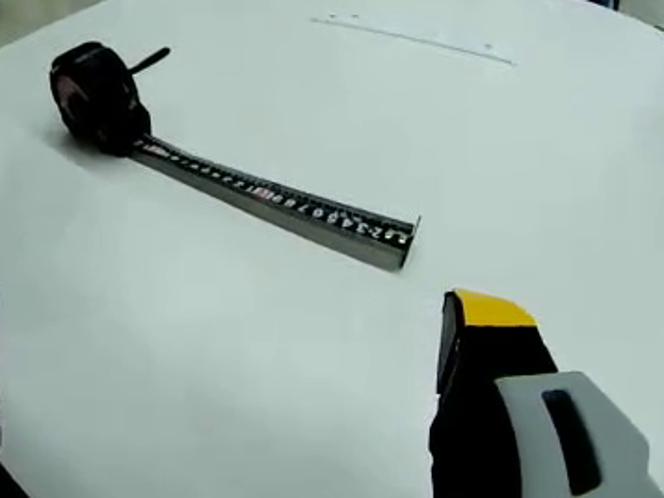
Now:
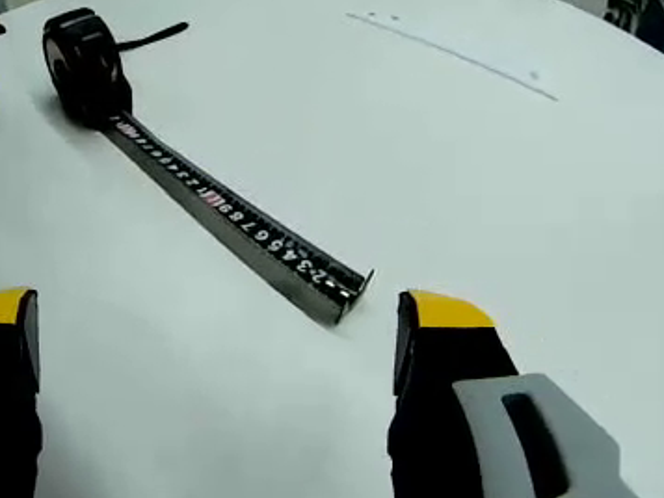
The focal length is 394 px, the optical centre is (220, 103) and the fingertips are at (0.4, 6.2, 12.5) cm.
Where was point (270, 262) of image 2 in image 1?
[330, 233]
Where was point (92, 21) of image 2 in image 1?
[105, 52]
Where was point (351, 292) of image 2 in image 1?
[406, 237]
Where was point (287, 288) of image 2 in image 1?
[349, 250]
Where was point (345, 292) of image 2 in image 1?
[401, 239]
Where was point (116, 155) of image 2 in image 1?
[151, 175]
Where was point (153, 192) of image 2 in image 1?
[201, 201]
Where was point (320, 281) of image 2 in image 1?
[379, 236]
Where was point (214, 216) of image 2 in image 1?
[268, 208]
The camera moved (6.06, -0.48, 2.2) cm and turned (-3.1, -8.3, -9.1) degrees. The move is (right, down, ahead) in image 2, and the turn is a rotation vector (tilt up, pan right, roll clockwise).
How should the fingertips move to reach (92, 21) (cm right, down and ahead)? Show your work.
In image 1: (105, 52)
Lens distortion: small
With the camera's turn undone = (105, 52) rotated by (3.1, 8.3, 9.1) degrees = (175, 19)
Shift in x = 175 − 92 = 83 px
Pixels from centre = 175 − 220 = -45 px
Depth = (focal length × move right − pixels from centre × move ahead) ÷ shift = (394 × 6.06 − (-45) × 2.2) ÷ 83 = (2387.64 − (-99)) ÷ 83 = 2486.64 ÷ 83 = 30.0 cm
Right of the camera ≈ -10.3 cm
Down from the camera ≈ -6.6 cm
From the fingertips = (right, down, depth) − fingertips = (-10.3, -6.6, 30.0) − (0.4, 6.2, 12.5) = (-10.7, -12.8, 17.5) cm
If I closed now, would that point be between the fingertips? no
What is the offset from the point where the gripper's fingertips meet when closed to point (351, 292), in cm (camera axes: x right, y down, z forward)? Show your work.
In image 1: (406, 237)
Lens distortion: too large to triangulate
Estimated depth ≈ 16.7 cm
Right of the camera ≈ 6.3 cm
Down from the camera ≈ 9.1 cm
From the fingertips = (right, down, depth) − fingertips = (6.3, 9.1, 16.7) − (0.4, 6.2, 12.5) = (5.9, 2.9, 4.2) cm
If I closed now, would that point be between the fingertips? no
